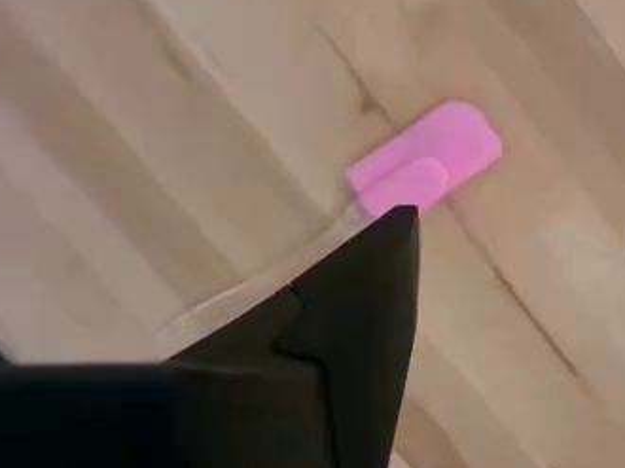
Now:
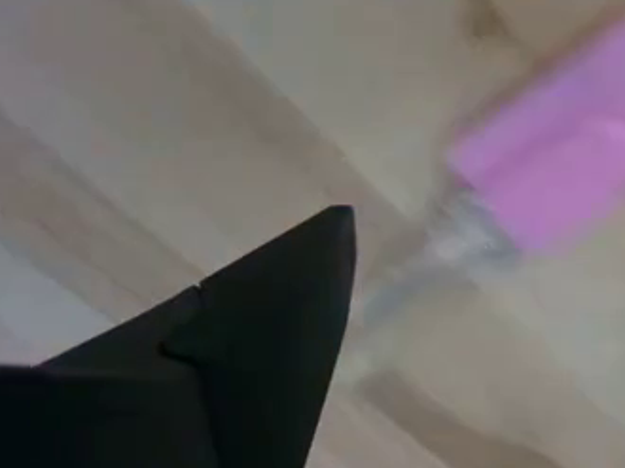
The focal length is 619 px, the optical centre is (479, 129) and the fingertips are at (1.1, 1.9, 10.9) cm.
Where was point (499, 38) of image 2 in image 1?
[376, 114]
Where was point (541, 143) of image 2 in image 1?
[396, 172]
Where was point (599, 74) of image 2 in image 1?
[426, 135]
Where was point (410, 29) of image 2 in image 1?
[330, 107]
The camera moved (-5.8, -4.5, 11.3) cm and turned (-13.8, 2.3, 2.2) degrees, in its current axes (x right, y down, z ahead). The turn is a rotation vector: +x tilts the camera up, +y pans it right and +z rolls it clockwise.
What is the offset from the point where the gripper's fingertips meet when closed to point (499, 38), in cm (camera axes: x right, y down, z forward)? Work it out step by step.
Same point in image 1: (376, 114)
Lens distortion: small
Corrected for the turn = (376, 114) rotated by (13.8, -2.3, -2.2) degrees = (343, -35)
Parallax in x = 343 − 499 = -156 px
Pixels from centre = 343 − 479 = -136 px
Depth = (focal length × move right − pixels from centre × move ahead) / parallax = (619 × (-5.8) − (-136) × 11.3) / (-156) = (-3590.2 − (-1536.8)) / (-156) = -2053.4 / (-156) = 13.2 cm
Right of the camera = (x − centre x) × depth / focal length = (499 − 479) × 13.2 / 619 = 0.4 cm
Down from the camera = (y − centre y) × depth / focal length = (38 − 129) × 13.2 / 619 = -1.9 cm
Offset = (right, down, depth) − fingertips = (0.4, -1.9, 13.2) − (1.1, 1.9, 10.9) = (-0.7, -3.8, 2.3) cm
Would closing now pinch that exact spot? no
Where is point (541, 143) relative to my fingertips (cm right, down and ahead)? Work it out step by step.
Same point in image 1: (396, 172)
Lens distortion: small
Corrected for the turn = (396, 172) rotated by (13.8, -2.3, -2.2) degrees = (368, 25)
Parallax in x = 368 − 541 = -173 px
Pixels from centre = 368 − 479 = -111 px
Depth = (focal length × move right − pixels from centre × move ahead) / parallax = (619 × (-5.8) − (-111) × 11.3) / (-173) = (-3590.2 − (-1254.3)) / (-173) = -2335.9 / (-173) = 13.5 cm
Right of the camera = (x − centre x) × depth / focal length = (541 − 479) × 13.5 / 619 = 1.4 cm
Down from the camera = (y − centre y) × depth / focal length = (143 − 129) × 13.5 / 619 = 0.3 cm
Offset = (right, down, depth) − fingertips = (1.4, 0.3, 13.5) − (1.1, 1.9, 10.9) = (0.3, -1.6, 2.6) cm
Would closing now pinch that exact spot? no
